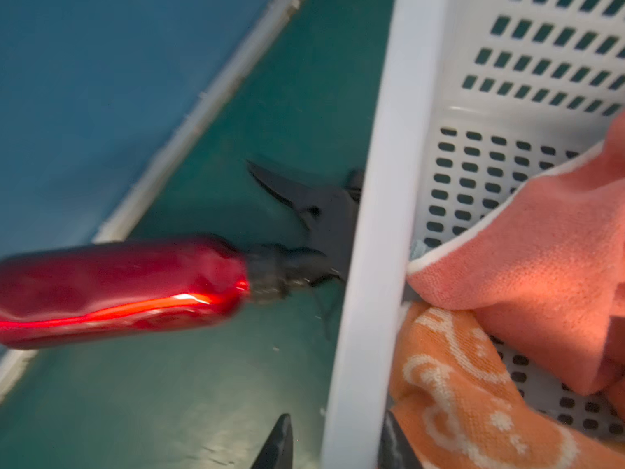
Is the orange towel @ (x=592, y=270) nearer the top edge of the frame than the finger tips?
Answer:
Yes.
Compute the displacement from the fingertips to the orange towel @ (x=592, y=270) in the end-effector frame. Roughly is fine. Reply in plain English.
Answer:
99 mm to the right, 36 mm up and 29 mm forward in the hand's frame.
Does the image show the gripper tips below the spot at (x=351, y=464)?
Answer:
No.
